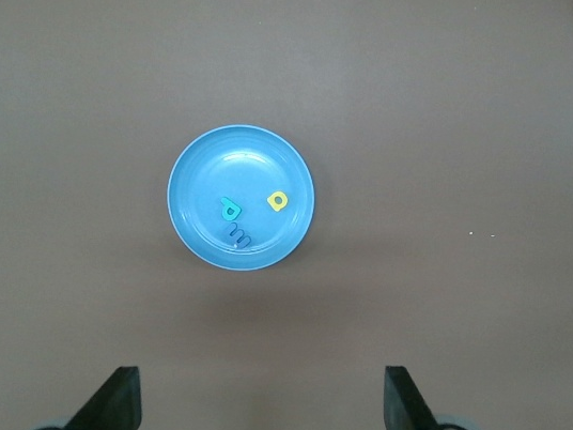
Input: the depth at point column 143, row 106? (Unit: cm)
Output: 56.0 centimetres
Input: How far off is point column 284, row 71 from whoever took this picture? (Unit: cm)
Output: 55.5 centimetres
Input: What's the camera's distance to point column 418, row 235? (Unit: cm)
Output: 59.3 centimetres
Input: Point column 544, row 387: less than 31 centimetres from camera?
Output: no
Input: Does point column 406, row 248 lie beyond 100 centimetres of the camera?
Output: no
